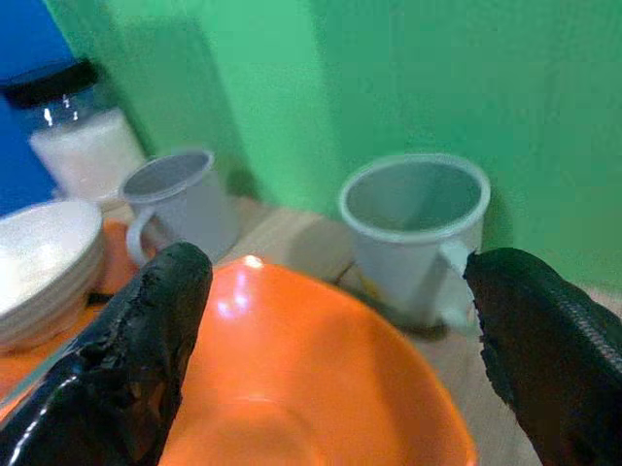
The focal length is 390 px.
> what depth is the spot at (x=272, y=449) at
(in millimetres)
About 205 mm from the camera.
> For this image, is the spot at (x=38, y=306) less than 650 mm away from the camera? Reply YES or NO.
YES
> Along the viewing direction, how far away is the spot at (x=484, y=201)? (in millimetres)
About 221 mm.
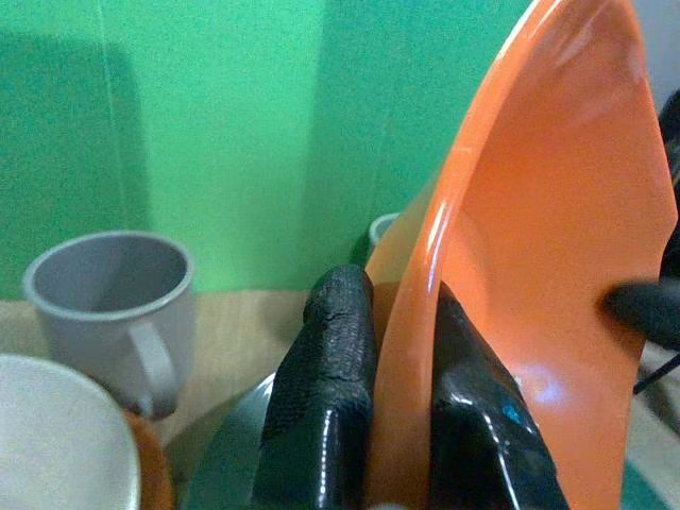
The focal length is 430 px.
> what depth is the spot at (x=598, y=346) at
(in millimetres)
About 186 mm from the camera.
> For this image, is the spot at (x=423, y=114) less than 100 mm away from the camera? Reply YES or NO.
NO
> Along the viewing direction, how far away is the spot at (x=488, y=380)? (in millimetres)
About 60 mm.
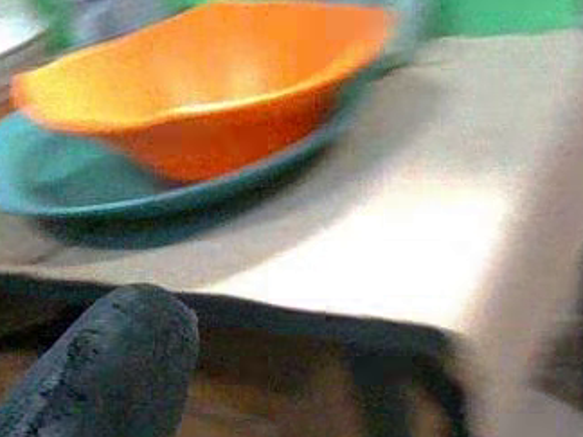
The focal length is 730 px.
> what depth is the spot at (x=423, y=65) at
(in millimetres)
About 493 mm from the camera.
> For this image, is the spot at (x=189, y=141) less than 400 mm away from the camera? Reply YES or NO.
YES
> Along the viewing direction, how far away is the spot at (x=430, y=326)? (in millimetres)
About 249 mm.
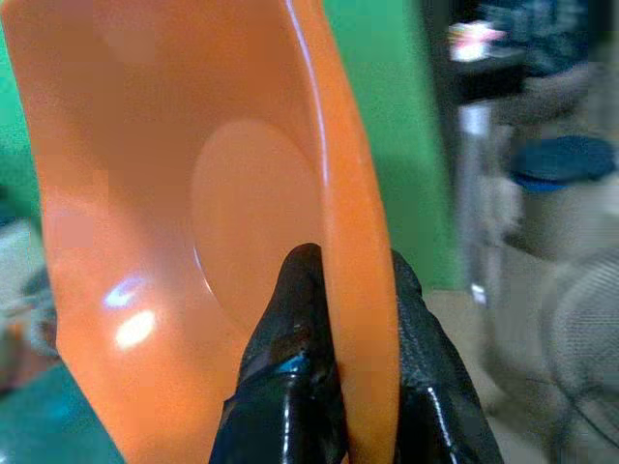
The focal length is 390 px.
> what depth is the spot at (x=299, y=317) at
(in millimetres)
About 66 mm from the camera.
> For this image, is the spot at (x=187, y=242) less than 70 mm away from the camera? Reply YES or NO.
NO
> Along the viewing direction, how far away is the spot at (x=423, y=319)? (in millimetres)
About 69 mm.
